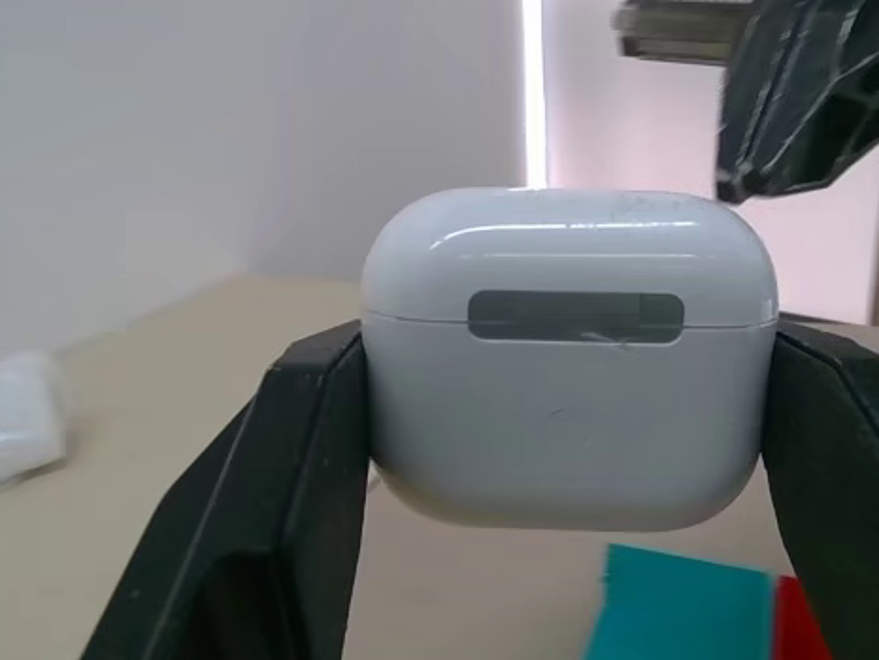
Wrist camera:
Teleop here, how wide is the white case so I can set the jaws (inches)? Digits only.
Answer: 1.9
